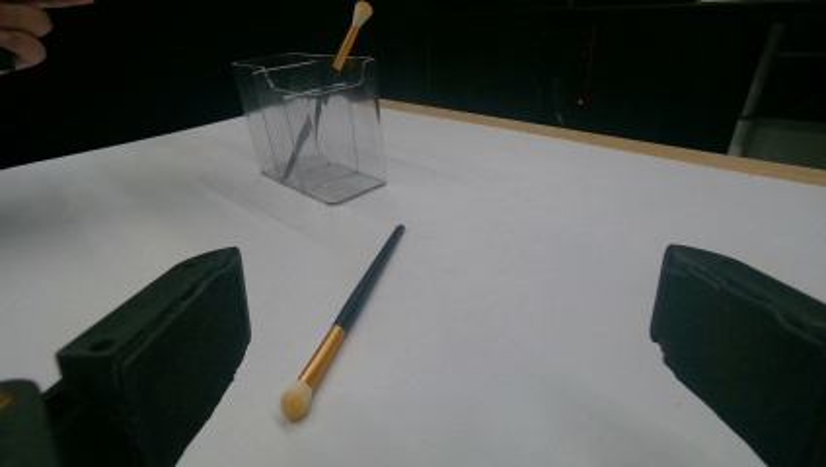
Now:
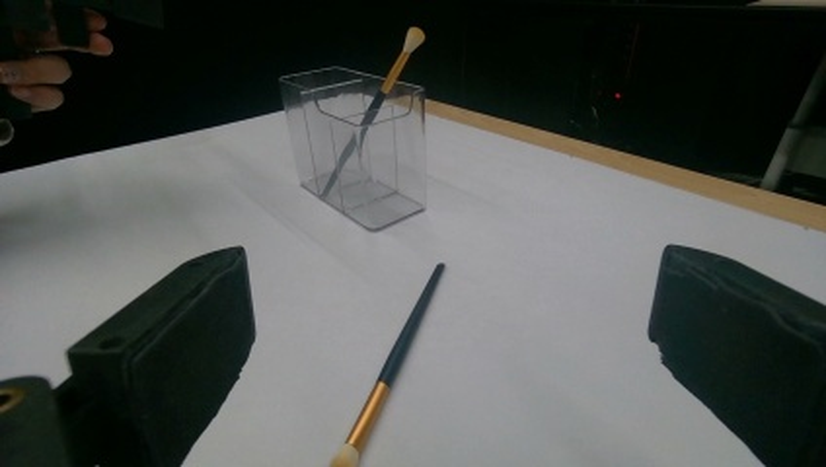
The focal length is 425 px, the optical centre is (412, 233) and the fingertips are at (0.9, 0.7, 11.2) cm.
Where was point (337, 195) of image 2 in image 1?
[297, 178]
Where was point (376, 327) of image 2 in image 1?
[335, 284]
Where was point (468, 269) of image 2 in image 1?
[430, 231]
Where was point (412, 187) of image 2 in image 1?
[371, 167]
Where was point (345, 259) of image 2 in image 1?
[305, 231]
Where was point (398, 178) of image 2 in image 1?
[358, 160]
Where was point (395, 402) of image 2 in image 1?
[352, 345]
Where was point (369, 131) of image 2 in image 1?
[323, 113]
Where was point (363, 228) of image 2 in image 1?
[323, 203]
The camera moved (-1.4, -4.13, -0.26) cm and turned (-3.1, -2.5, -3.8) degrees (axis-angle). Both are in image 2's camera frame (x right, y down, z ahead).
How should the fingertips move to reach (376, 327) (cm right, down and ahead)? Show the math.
Match in image 1: (335, 284)
Lens distortion: small
With the camera's turn undone = (335, 284) rotated by (3.1, 2.5, 3.8) degrees = (352, 256)
Disparity in y = 256 - 327 = -71 px
Pixels from centre = 256 - 233 = 23 px
Depth = (focal length * move down - pixels from centre * move ahead) / disparity = (425 * (-4.13) - 23 * (-0.26)) / (-71) = (-1755.25 - (-5.98)) / (-71) = -1749.27 / (-71) = 24.6 cm
Right of the camera = (x - centre x) * depth / focal length = (376 - 412) * 24.6 / 425 = -2.1 cm
Down from the camera = (y - centre y) * depth / focal length = (327 - 233) * 24.6 / 425 = 5.4 cm
From the fingertips = (right, down, depth) - fingertips = (-2.1, 5.4, 24.6) - (0.9, 0.7, 11.2) = (-3.0, 4.7, 13.4) cm
Between the fingers? no
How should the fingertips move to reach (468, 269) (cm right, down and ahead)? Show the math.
Match in image 1: (430, 231)
Lens distortion: small
With the camera's turn undone = (430, 231) rotated by (3.1, 2.5, 3.8) degrees = (450, 210)
Disparity in y = 210 - 269 = -59 px
Pixels from centre = 210 - 233 = -23 px
Depth = (focal length * move down - pixels from centre * move ahead) / disparity = (425 * (-4.13) - (-23) * (-0.26)) / (-59) = (-1755.25 - 5.98) / (-59) = -1761.23 / (-59) = 29.9 cm
Right of the camera = (x - centre x) * depth / focal length = (468 - 412) * 29.9 / 425 = 3.9 cm
Down from the camera = (y - centre y) * depth / focal length = (269 - 233) * 29.9 / 425 = 2.5 cm
From the fingertips = (right, down, depth) - fingertips = (3.9, 2.5, 29.9) - (0.9, 0.7, 11.2) = (3.0, 1.8, 18.7) cm
Between the fingers? no
